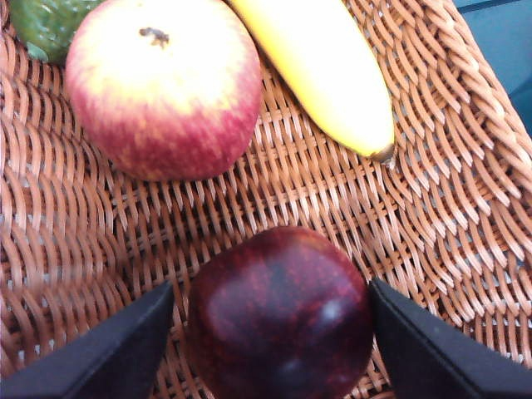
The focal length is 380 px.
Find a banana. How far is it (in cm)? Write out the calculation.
Position in the image: (320, 70)
Endpoints: (293, 91), (366, 40)
Span in the image = sqrt((366 - 293)**2 + (91 - 40)**2) = 89 px
Actual span ~ 3.8 cm
Depth = focal length * actual span / span in the image = 380 * 3.8 / 89 = 16.2 cm
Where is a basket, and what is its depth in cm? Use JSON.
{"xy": [432, 216], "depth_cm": 16.9}
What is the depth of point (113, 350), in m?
0.085
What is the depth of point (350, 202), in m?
0.184
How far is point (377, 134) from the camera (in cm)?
16.3
